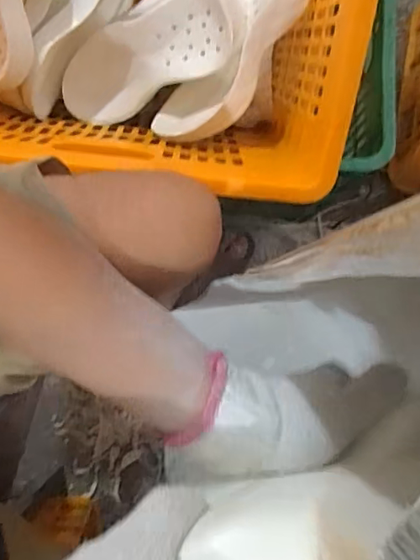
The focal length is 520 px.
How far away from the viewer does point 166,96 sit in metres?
0.64

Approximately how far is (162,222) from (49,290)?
0.09 meters

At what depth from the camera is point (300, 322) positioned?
0.63 metres

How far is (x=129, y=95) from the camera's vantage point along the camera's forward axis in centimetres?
65.1

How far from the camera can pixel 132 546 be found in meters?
0.27

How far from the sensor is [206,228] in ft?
1.34

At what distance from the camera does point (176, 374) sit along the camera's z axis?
0.33 metres

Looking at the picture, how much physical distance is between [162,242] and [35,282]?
0.09 metres

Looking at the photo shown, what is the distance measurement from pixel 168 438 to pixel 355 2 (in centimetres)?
41.0

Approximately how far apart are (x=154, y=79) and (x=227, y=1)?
132 millimetres

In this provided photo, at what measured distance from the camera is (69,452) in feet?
3.21

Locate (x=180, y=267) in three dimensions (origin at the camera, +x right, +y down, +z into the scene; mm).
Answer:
(-25, -14, 383)

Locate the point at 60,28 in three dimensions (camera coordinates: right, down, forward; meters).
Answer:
(-0.183, -0.306, 0.570)

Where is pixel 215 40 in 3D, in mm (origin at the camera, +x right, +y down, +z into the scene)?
(3, -292, 589)

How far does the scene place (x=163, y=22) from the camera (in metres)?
0.60

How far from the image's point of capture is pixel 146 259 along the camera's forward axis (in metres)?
0.37
